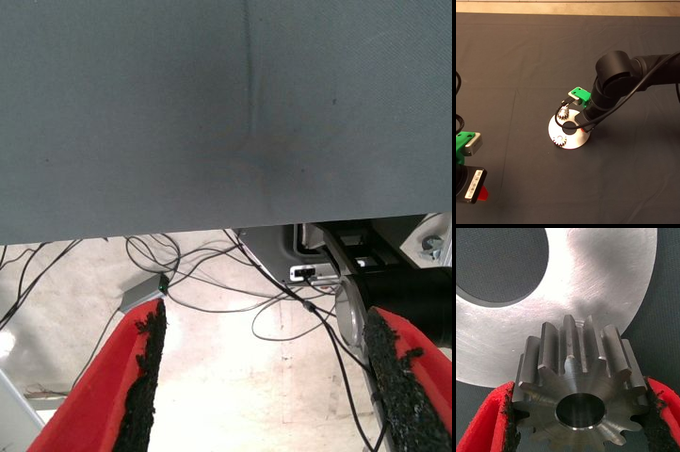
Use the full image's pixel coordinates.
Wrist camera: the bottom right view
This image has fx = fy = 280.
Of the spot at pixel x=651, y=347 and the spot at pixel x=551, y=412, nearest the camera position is the spot at pixel x=551, y=412.
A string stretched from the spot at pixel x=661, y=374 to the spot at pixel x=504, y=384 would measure 0.086 m.
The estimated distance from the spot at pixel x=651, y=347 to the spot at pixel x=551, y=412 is 0.071 m.
